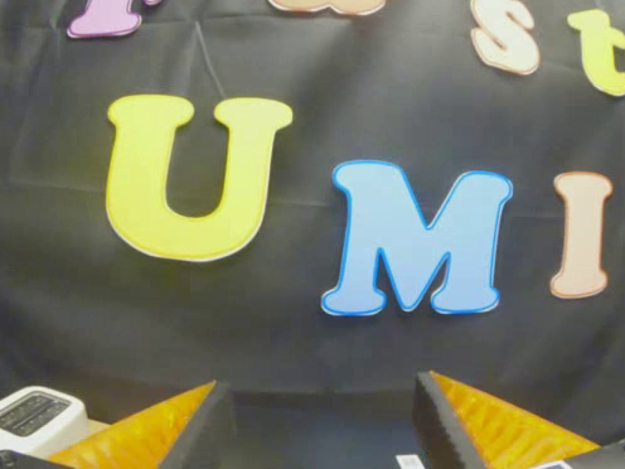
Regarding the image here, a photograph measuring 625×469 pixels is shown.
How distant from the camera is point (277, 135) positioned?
0.745m

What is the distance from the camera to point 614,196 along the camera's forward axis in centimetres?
80.4

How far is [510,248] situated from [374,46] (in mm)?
564

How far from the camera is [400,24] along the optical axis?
73.7 cm

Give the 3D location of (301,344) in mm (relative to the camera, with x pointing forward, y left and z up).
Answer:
(763, 21, -246)

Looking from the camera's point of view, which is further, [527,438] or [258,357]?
[258,357]

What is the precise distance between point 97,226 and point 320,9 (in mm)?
687

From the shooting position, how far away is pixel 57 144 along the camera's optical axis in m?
0.701

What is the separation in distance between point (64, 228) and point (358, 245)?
1.947 feet

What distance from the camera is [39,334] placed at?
2.349ft

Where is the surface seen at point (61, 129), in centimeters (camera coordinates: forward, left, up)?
(70.0, 52.8, 24.0)

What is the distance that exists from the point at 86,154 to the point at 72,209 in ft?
0.428

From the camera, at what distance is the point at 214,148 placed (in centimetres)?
73.5

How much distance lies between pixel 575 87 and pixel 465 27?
330 millimetres

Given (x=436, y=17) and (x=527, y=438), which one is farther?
(x=436, y=17)

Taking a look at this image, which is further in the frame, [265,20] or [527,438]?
[265,20]

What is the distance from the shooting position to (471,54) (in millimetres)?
752

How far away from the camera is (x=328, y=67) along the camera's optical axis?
739 mm

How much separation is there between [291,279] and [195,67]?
0.512 meters

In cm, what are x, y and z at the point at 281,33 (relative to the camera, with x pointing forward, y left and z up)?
(72.6, 6.3, 46.3)

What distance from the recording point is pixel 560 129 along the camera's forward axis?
2.570ft
